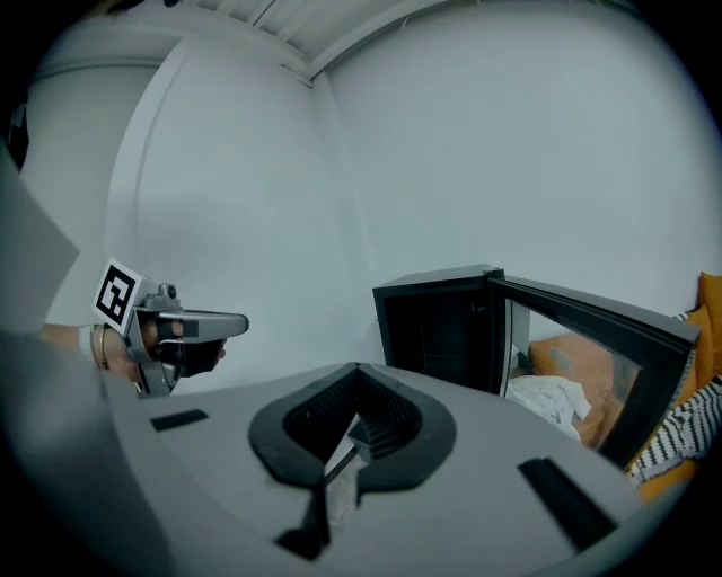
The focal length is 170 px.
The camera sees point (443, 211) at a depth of 69.0 centimetres.
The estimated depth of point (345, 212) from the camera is 91.7 centimetres.
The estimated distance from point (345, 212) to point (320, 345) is 72.3 centimetres.
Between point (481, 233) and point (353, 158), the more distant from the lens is point (353, 158).
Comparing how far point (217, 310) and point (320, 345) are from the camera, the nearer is point (217, 310).
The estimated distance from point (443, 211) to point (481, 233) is 19.1 centimetres.
